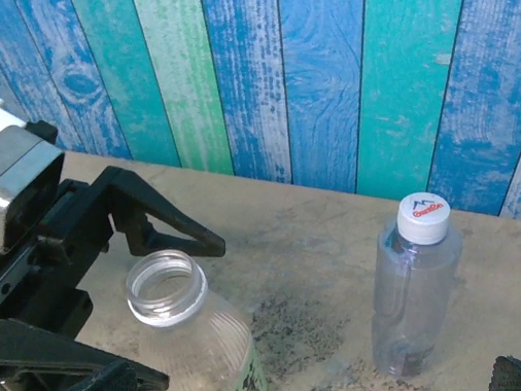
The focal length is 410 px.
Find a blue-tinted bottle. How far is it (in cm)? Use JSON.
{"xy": [415, 293], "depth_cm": 27.1}
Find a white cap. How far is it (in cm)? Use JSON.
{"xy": [424, 218], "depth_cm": 24.5}
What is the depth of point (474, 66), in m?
0.413
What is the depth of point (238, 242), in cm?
50.0
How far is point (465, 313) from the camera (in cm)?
41.0
